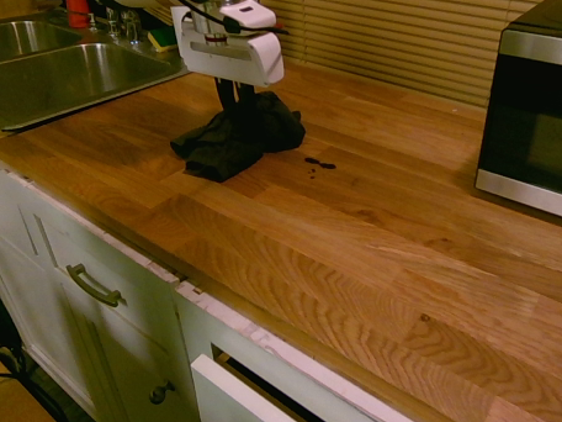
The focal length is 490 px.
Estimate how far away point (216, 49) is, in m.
0.750
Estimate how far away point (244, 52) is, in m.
0.710
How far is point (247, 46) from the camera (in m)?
0.695
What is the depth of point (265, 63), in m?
0.687
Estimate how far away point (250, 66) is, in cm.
71.0
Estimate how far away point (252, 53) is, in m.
0.697
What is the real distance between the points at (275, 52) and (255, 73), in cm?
4.3
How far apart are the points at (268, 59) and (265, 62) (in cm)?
0.6
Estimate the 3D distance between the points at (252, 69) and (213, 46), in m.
0.087
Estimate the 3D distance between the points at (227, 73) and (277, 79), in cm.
9.4
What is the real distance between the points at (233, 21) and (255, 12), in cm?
3.6
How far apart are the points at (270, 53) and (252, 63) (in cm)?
3.4
